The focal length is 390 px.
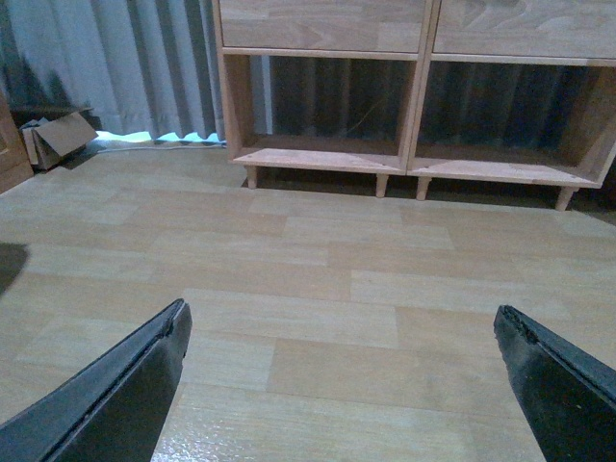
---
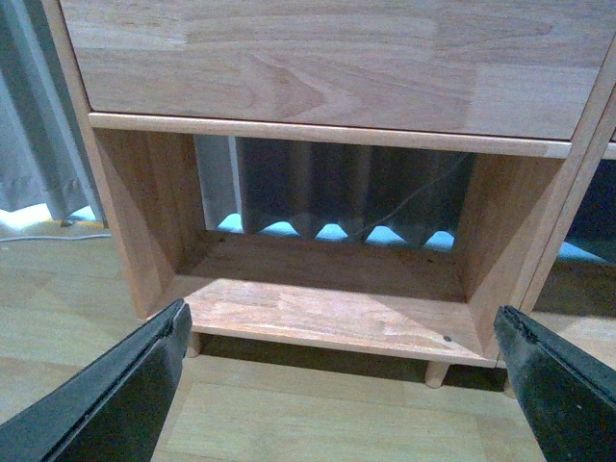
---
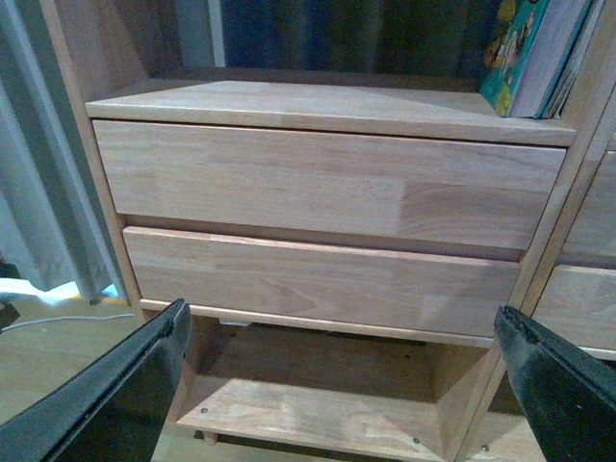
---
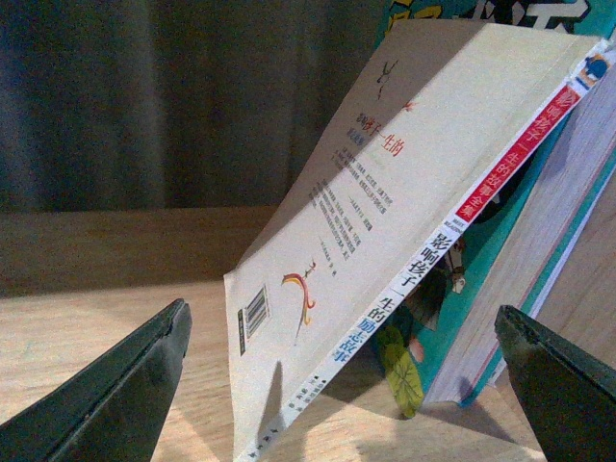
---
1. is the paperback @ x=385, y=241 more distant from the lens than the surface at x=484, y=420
No
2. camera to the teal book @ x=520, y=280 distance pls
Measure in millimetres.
169 mm
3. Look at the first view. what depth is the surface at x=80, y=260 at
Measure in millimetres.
993 mm
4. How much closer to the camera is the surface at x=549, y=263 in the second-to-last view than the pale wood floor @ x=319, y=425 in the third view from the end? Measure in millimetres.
157 mm
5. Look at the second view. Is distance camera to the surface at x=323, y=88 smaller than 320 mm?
No
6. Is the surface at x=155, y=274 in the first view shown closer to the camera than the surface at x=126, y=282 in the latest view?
No
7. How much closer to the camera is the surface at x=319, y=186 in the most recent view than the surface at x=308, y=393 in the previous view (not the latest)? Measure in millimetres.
635 mm
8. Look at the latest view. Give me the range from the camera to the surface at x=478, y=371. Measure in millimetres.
202 mm
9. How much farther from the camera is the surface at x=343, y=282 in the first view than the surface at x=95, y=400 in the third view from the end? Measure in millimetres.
870 mm
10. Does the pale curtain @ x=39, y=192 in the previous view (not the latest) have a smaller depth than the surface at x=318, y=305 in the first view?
No
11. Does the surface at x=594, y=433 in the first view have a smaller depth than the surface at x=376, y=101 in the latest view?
Yes
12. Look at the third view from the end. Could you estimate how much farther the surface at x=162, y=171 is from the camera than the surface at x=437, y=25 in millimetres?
275 mm
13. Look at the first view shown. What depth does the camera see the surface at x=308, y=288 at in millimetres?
909 mm
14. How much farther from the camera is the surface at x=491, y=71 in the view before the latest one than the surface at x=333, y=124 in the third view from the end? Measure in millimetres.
72 mm
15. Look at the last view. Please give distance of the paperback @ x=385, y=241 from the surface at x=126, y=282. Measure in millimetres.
218 mm
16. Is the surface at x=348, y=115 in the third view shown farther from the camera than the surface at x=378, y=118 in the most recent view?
Yes
